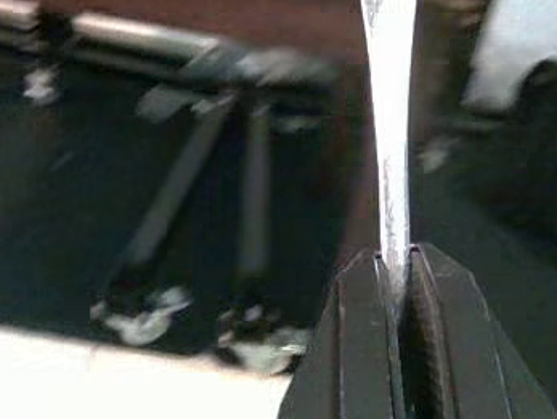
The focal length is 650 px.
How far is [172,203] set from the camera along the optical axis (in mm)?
1058

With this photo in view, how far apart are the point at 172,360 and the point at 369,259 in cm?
94.6

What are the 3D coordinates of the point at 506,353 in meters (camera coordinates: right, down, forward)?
(0.028, 0.018, 0.080)

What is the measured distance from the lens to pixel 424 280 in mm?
91

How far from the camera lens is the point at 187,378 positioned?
0.984m

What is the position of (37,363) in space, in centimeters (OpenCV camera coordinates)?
(-34.6, 22.2, 97.5)

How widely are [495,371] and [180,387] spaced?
0.941 meters

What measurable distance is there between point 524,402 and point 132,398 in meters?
0.937

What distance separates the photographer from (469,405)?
7.2 centimetres

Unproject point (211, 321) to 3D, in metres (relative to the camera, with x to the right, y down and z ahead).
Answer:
(-0.101, 0.170, 1.005)

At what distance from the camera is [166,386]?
38.18 inches

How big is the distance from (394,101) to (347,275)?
0.032 meters

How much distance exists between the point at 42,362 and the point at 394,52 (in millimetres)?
974

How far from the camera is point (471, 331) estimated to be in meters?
0.081

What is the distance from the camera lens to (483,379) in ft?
0.245

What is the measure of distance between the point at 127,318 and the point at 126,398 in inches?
4.38

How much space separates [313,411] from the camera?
0.074 metres

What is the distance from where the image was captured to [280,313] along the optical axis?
986 mm
